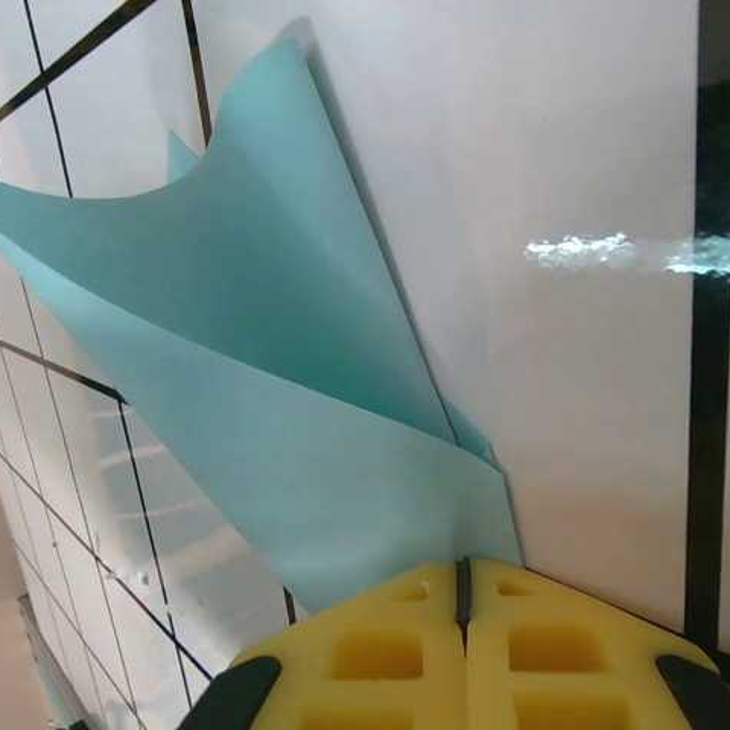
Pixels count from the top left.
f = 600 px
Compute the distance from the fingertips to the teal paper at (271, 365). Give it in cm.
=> about 4.7 centimetres
